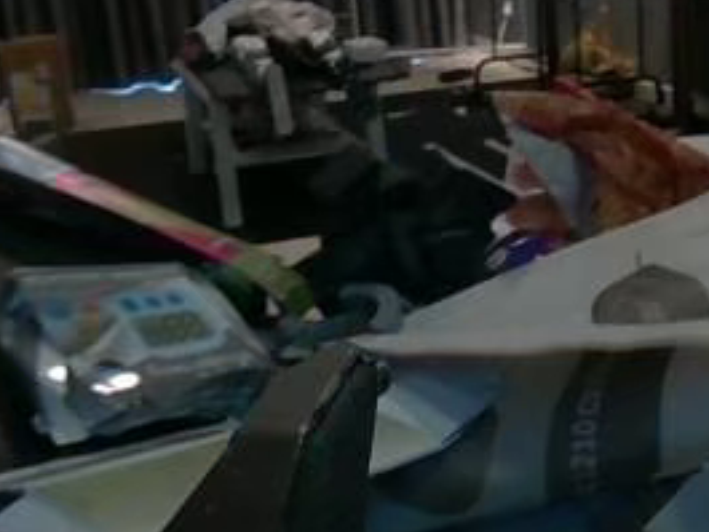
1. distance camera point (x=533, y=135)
52.3 centimeters
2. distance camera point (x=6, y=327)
40.6 centimeters
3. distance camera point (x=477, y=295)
47.8 centimeters
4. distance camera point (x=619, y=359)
35.3 centimeters
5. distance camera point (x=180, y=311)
43.9 centimeters
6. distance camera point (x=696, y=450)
33.1 centimeters
